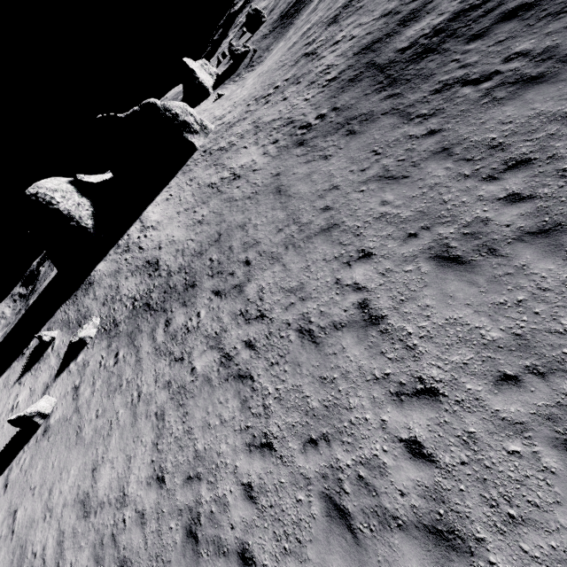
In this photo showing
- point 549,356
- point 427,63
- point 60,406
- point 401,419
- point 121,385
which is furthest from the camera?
point 60,406

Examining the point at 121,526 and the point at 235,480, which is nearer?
the point at 235,480

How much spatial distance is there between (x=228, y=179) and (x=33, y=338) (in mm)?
20013

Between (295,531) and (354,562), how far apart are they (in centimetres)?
132

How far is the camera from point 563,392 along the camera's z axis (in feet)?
14.4

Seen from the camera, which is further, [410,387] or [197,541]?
[197,541]

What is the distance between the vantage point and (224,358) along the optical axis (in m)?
9.99

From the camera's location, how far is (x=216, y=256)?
571 inches

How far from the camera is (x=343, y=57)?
57.4 ft

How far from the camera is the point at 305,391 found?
7.33 meters

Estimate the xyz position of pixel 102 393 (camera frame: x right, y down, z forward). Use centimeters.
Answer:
(-867, 528, 1356)

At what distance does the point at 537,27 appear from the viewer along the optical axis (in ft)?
27.8

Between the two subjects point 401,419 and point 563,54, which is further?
point 563,54

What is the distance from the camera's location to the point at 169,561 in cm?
704

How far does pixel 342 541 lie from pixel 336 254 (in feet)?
22.9

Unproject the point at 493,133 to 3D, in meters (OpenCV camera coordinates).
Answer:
(5.67, -4.05, 7.64)

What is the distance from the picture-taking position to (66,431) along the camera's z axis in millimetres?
13312

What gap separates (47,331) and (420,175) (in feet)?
80.6

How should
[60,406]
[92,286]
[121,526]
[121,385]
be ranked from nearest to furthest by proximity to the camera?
[121,526] < [121,385] < [60,406] < [92,286]

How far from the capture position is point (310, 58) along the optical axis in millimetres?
21688

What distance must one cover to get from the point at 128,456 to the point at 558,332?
12696 millimetres

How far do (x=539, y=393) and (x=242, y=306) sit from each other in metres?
8.64

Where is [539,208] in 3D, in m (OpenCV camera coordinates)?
(5.37, -1.57, 5.95)
